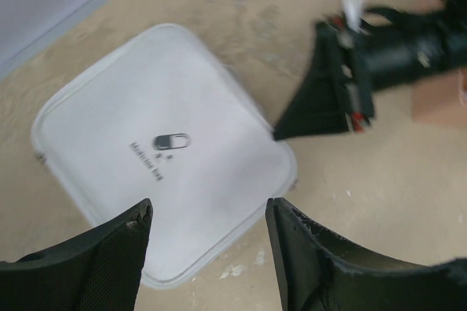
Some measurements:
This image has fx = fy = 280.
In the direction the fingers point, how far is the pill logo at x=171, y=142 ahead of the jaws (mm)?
147 millimetres
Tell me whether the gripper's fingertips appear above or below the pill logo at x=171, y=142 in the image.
below
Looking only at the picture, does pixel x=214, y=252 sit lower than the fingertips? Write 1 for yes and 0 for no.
1
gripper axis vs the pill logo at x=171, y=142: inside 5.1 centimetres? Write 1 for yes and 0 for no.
0
